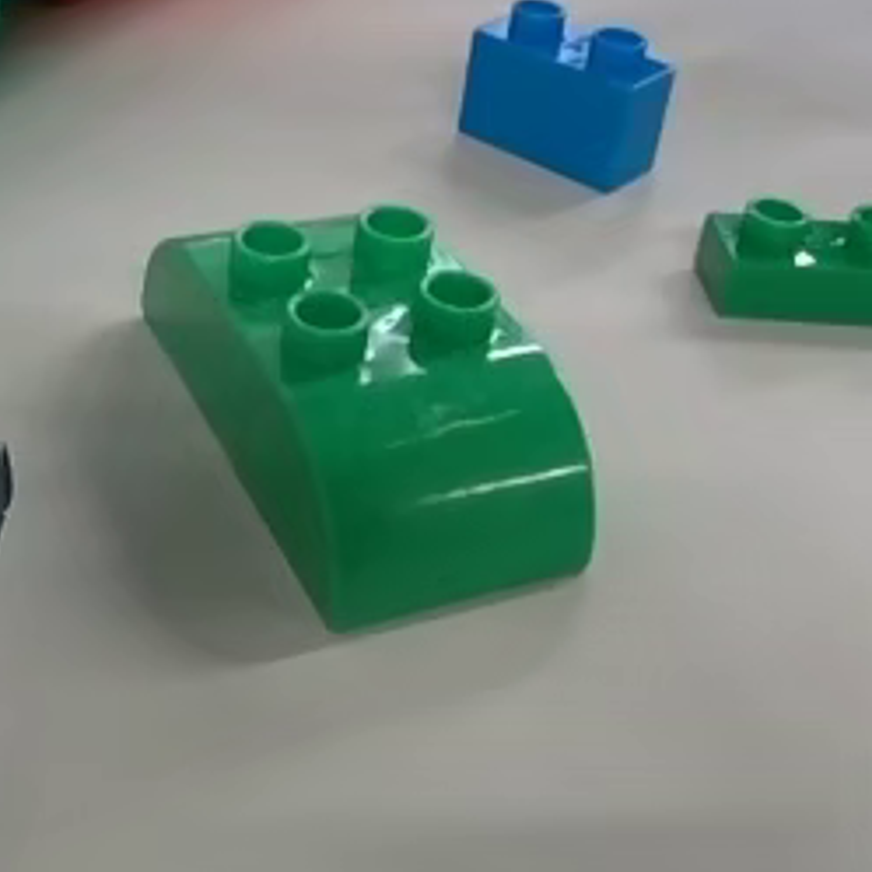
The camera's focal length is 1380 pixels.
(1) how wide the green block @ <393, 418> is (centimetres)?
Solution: 3.6 cm.
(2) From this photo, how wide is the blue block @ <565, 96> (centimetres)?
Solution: 2.5 cm.
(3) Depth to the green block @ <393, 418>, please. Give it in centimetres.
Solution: 14.6 cm.
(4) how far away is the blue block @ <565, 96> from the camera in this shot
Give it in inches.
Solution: 9.2 in.
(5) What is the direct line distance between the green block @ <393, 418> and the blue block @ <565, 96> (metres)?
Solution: 0.107 m.
